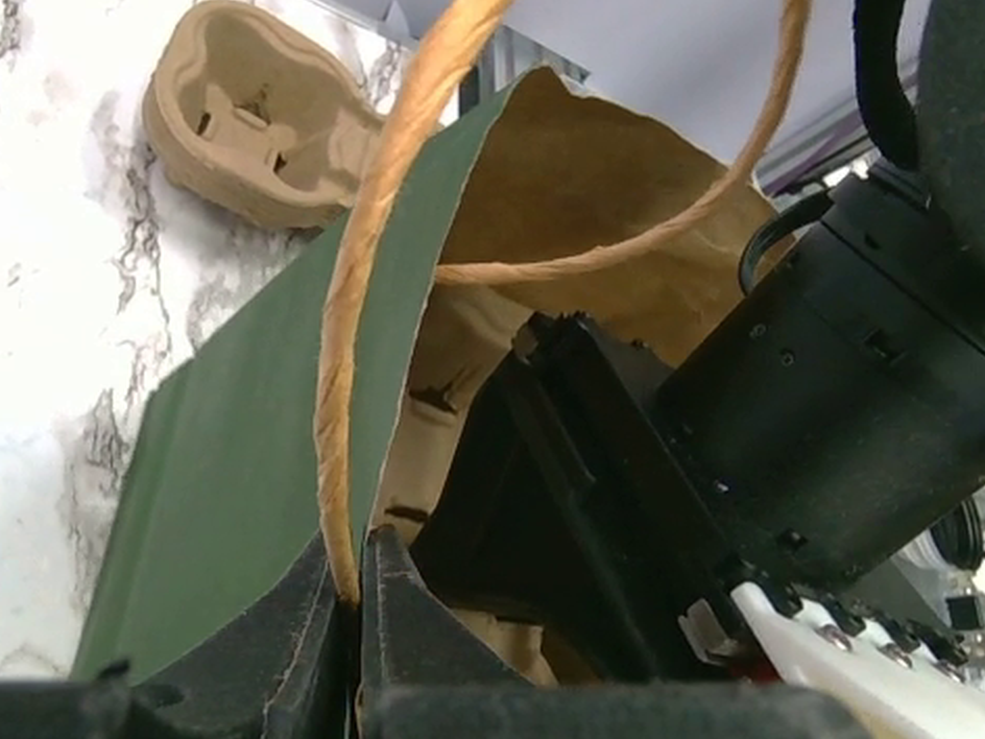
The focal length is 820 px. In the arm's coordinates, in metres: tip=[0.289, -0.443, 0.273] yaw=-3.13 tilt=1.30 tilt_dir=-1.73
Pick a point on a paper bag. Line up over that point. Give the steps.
Paper bag: at (545, 174)
Spot straight below the gripper: (92, 656)
Gap right in the picture ≈ 0.062 m
Gap up in the picture ≈ 0.114 m
Picture right, in the arm's axes = (cos(yaw), sin(yaw)) = (cos(-3.13), sin(-3.13)) = (-1.000, -0.012)
Picture up, in the arm's axes = (-sin(yaw), cos(yaw)) = (0.012, -1.000)
Move = gap right × picture right + gap up × picture up = 0.062 × (-1.000, -0.012) + 0.114 × (0.012, -1.000) = (-0.061, -0.115) m
Goal = tip + move = (0.289, -0.443) + (-0.061, -0.115) = (0.228, -0.558) m
Distance to move = √((-0.061)² + (-0.115)²) = 0.130 m
Lined up already (within 0.02 m)? 0.130 ≥ 0.02, so no
